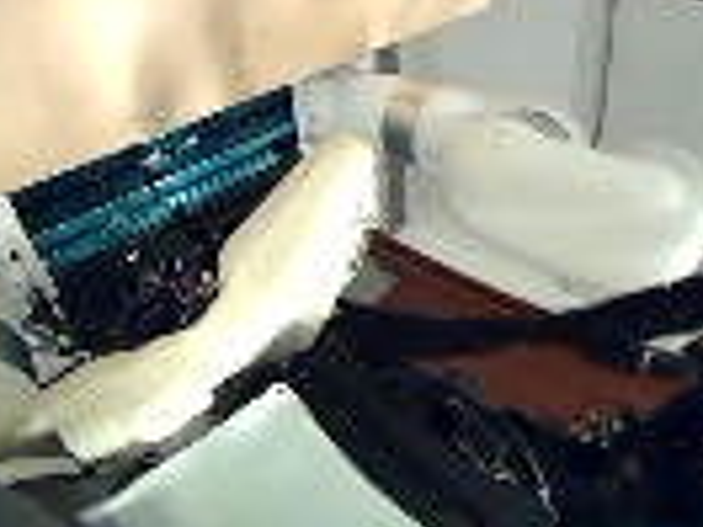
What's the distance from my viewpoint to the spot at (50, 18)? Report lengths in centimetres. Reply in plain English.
Measured from the camera, the spot at (50, 18) is 22.0 centimetres away.
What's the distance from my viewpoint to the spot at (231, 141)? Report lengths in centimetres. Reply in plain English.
Measured from the camera, the spot at (231, 141) is 45.4 centimetres away.
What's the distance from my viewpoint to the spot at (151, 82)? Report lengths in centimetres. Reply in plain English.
Measured from the camera, the spot at (151, 82) is 30.2 centimetres away.
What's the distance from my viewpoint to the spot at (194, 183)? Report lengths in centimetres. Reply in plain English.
Measured from the camera, the spot at (194, 183) is 45.0 centimetres away.
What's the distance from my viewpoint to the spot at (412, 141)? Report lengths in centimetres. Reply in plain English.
Measured from the camera, the spot at (412, 141) is 39.7 centimetres away.
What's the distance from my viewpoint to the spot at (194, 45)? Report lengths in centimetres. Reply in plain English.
Measured from the camera, the spot at (194, 45) is 30.5 centimetres away.
